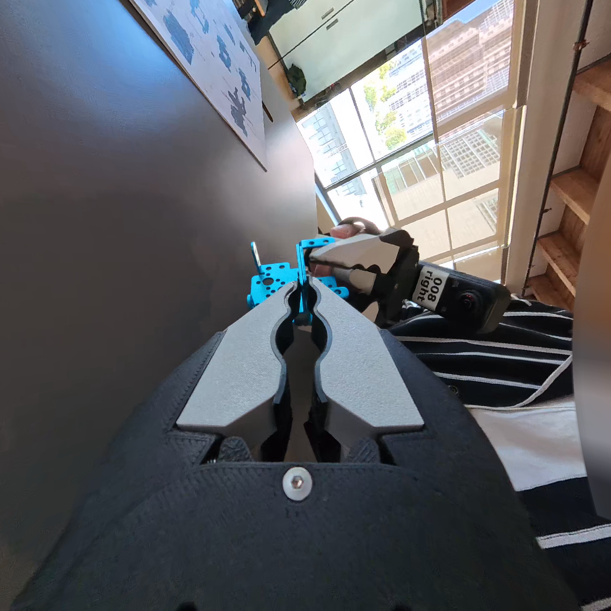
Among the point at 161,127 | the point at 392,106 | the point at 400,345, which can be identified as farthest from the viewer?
the point at 392,106

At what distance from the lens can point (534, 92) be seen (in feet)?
8.827

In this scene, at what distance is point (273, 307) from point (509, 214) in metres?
5.312

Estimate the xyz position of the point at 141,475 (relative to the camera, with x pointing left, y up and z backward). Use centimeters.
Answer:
(3.5, -3.7, -5.5)

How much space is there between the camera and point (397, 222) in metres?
4.399

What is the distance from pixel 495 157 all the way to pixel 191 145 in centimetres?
461.8

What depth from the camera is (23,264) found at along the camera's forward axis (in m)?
0.099

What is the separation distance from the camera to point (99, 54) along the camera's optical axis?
159mm

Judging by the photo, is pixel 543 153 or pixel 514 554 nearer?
pixel 514 554

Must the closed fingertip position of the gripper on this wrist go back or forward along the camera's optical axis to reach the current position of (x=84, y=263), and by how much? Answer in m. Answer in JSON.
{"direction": "back", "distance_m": 0.035}

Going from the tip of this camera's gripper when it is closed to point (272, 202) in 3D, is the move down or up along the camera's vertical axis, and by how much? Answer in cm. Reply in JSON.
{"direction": "up", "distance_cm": 11.7}

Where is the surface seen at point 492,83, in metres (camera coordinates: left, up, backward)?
(-2.047, 2.429, -2.801)

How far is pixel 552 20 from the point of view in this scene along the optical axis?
226.4 cm

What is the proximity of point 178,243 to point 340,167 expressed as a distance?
4.060 meters

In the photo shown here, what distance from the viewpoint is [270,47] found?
9.899 ft

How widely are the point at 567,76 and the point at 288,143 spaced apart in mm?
3914

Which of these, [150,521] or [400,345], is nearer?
[150,521]

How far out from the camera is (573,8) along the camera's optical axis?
7.197ft

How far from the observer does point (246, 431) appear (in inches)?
2.64

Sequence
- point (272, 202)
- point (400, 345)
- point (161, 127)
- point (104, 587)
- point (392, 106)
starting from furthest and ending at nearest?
1. point (392, 106)
2. point (272, 202)
3. point (161, 127)
4. point (400, 345)
5. point (104, 587)

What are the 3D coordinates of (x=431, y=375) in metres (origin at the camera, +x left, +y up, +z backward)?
(-0.038, -0.021, -0.077)

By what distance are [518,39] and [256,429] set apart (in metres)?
4.083

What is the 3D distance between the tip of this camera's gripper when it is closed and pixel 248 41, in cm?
53.7

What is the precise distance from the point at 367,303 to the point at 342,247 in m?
0.074

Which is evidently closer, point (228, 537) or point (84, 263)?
point (228, 537)

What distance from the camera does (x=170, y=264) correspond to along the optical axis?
15.9cm

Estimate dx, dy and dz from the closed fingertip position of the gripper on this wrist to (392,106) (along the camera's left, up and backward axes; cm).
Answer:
(-103.0, 234.5, -289.1)
